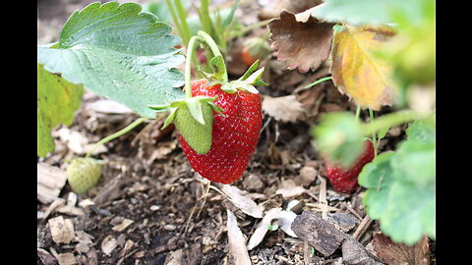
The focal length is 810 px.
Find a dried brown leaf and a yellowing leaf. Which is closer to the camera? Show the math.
Dried brown leaf: pixel (301, 39), depth ≈ 38.3 cm
Yellowing leaf: pixel (362, 66), depth ≈ 33.8 cm
Comparison: 33.8 < 38.3
Closer to the camera: yellowing leaf
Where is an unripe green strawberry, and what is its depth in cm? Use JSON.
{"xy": [193, 120], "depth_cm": 32.3}
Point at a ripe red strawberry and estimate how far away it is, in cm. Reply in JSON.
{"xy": [227, 133], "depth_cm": 34.6}
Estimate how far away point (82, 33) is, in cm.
37.0
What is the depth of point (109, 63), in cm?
35.1
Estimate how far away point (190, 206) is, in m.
0.419
